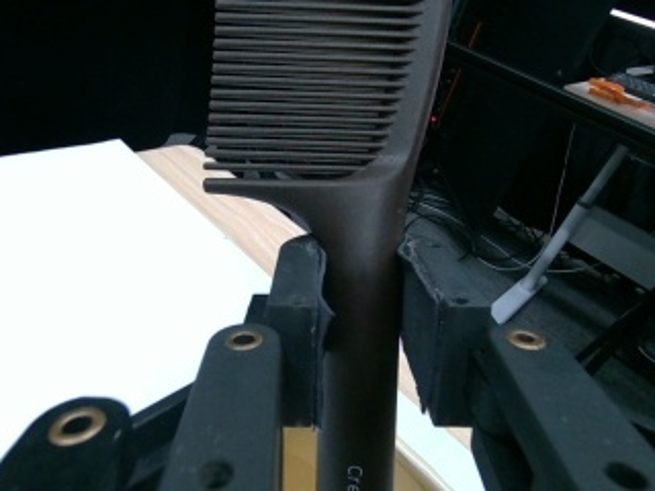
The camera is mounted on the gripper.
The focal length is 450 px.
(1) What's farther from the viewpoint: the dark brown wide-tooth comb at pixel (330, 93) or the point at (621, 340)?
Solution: point at (621, 340)
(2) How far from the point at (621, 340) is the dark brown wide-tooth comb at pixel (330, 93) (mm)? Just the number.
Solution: 1047
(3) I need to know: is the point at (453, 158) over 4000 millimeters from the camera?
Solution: No.
